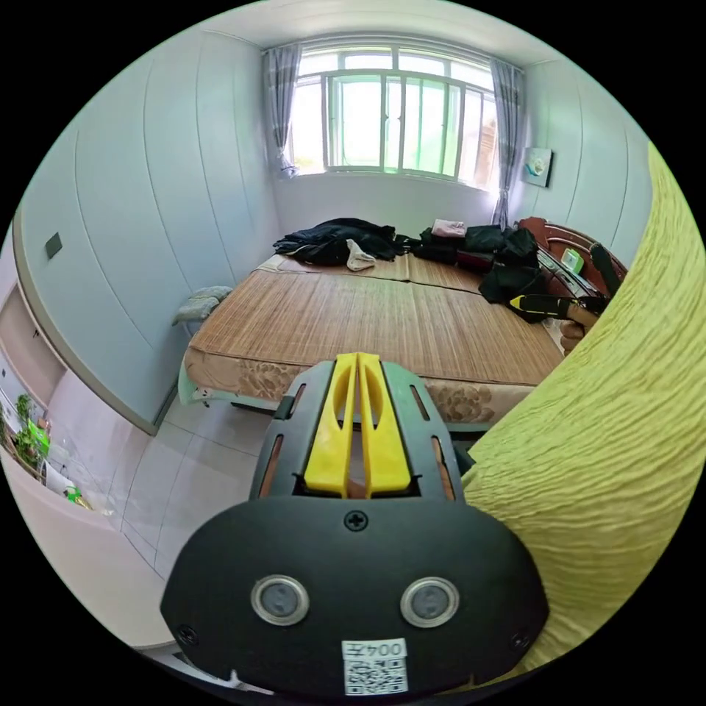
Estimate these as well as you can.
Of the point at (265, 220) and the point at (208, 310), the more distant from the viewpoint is the point at (265, 220).
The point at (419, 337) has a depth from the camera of 84.7 centimetres.
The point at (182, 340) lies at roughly 117.5 centimetres from the camera.
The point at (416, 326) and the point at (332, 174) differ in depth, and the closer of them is the point at (416, 326).
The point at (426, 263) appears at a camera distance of 136.0 centimetres.
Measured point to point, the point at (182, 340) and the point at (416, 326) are 154.7 centimetres apart.
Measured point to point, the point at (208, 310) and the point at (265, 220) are 163.5 centimetres apart.
